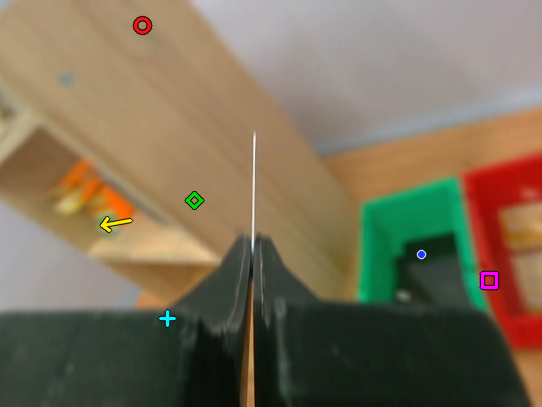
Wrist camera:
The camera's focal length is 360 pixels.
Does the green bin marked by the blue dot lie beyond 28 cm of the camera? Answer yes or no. yes
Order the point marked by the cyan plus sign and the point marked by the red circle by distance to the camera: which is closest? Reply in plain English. In the comparison between the point marked by the cyan plus sign and the point marked by the red circle, the closer to the camera is the point marked by the cyan plus sign.
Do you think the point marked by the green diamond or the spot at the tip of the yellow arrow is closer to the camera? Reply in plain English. In the comparison between the point marked by the green diamond and the spot at the tip of the yellow arrow, the closer to the camera is the point marked by the green diamond.
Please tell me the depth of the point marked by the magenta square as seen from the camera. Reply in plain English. From the viewpoint of this photo, the point marked by the magenta square is 33.5 cm away.
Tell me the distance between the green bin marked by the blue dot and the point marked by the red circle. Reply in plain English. The green bin marked by the blue dot and the point marked by the red circle are 41.4 cm apart.
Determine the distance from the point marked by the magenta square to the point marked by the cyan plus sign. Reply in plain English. A straight line from the point marked by the magenta square to the point marked by the cyan plus sign would be 37.0 cm long.
